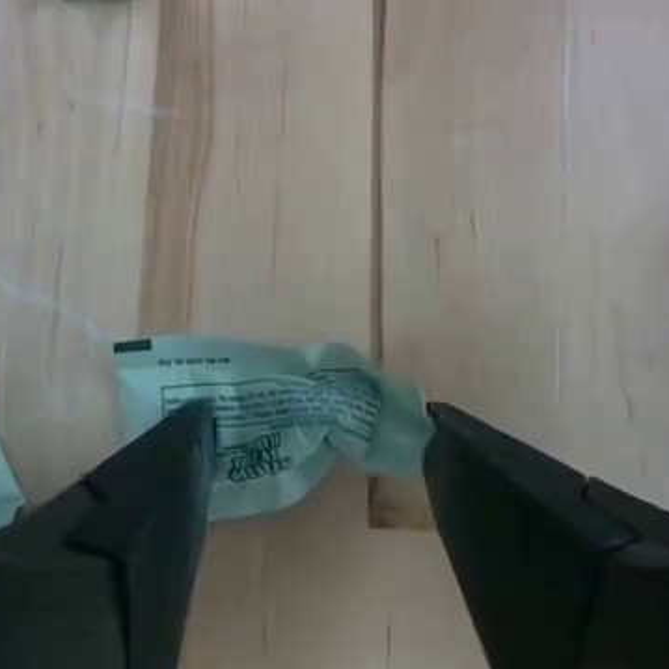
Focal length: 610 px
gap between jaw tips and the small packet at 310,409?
Around 0.3 inches.
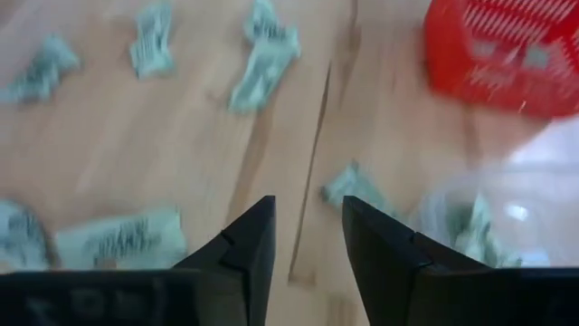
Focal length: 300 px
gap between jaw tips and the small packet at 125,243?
Around 4.3 inches.
